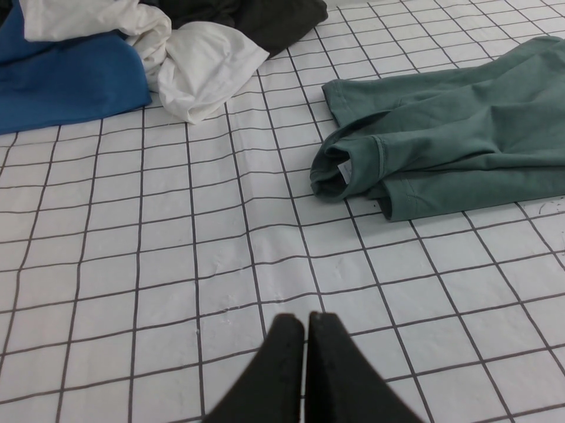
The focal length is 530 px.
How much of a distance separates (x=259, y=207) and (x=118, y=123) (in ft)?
0.77

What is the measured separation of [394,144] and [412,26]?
37.3 centimetres

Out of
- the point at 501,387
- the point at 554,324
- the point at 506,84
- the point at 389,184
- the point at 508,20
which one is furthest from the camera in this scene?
the point at 508,20

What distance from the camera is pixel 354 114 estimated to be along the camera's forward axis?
0.58m

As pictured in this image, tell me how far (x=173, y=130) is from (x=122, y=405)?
32.8 cm

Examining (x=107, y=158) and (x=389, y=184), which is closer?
(x=389, y=184)

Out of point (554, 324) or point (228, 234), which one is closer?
point (554, 324)

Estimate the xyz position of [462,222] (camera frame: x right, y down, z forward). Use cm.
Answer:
(15.4, 1.0, 45.3)

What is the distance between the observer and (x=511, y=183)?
452mm

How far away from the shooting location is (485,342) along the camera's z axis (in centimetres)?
36.6

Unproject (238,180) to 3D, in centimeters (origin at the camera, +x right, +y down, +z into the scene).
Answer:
(-4.3, -3.1, 52.1)

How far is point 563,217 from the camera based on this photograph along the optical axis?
0.45m

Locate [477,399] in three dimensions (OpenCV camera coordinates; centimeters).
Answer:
(12.5, 12.0, 33.7)

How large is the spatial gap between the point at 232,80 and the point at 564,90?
0.36 metres

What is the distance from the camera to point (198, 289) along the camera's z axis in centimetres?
42.3

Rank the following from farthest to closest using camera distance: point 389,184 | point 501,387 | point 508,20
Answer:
point 508,20, point 389,184, point 501,387

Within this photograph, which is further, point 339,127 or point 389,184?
point 339,127

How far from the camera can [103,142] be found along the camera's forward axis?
59.1 cm

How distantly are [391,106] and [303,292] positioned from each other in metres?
0.25

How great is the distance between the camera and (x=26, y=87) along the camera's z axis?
0.68 m

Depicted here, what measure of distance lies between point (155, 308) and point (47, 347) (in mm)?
80

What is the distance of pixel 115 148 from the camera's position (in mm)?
579

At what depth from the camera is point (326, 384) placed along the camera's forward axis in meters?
0.09
